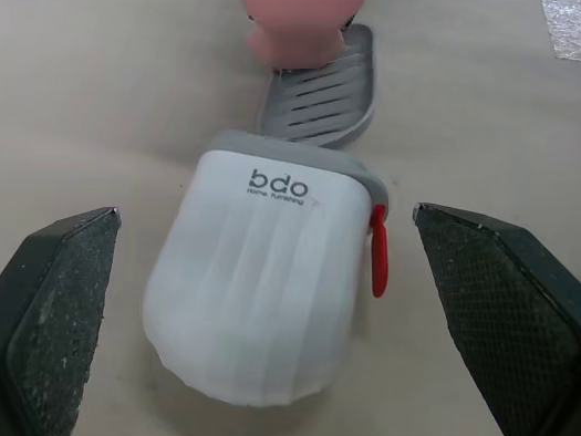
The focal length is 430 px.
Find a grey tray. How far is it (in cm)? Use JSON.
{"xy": [317, 106], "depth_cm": 21.0}
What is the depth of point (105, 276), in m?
0.092
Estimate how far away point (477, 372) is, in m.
0.078
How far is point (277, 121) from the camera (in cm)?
20.6
